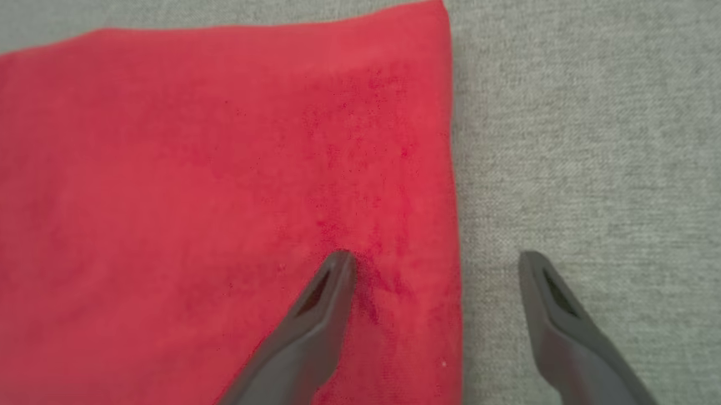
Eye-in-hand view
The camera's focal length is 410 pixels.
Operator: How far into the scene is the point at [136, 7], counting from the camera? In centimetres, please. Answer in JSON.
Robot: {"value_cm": 20.4}
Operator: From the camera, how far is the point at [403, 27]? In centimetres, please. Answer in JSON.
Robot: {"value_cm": 12.3}
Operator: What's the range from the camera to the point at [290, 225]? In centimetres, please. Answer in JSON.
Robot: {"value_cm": 12.7}
